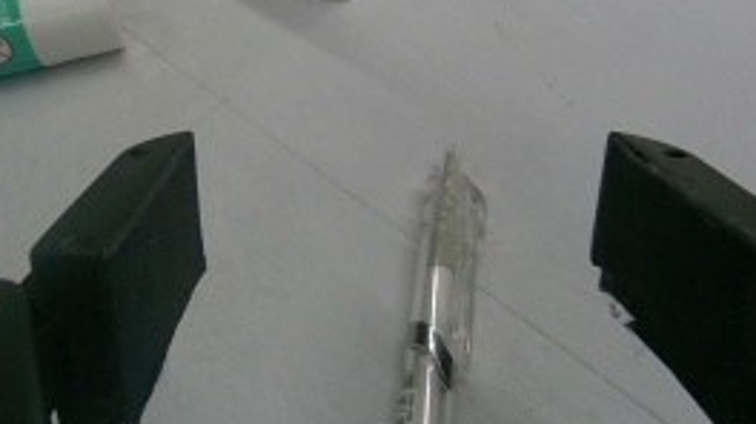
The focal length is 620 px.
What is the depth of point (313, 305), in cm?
15.4
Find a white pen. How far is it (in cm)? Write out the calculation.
Location: (442, 307)
Edge pixels: (413, 315), (470, 323)
Apparent size = √((470 - 413)² + (323 - 315)²) = 58 px
True size ≈ 1.4 cm
Distance from the camera = focal length · true size / apparent size = 620 · 1.4 / 58 = 15.0 cm
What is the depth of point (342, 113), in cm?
19.2
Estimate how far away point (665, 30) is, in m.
0.218
